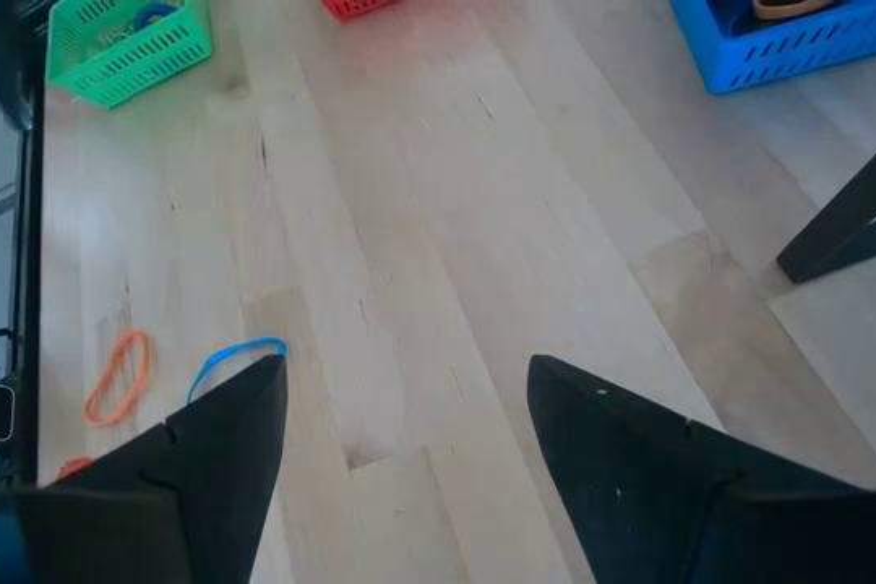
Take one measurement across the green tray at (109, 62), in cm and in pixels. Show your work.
Physical size ≈ 15.4 cm
Edges: (47, 53), (210, 53)
Size in the image = 210 - 47 = 163 px
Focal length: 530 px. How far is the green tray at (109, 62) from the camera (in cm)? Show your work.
Depth = focal length · physical size / size in the image = 530 · 15.4 / 163 = 50.1 cm
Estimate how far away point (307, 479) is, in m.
0.308
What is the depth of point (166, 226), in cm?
42.7
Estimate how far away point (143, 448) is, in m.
0.066
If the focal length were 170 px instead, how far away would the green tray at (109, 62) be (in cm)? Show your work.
Depth = focal length · physical size / size in the image = 170 · 15.4 / 163 = 16.1 cm
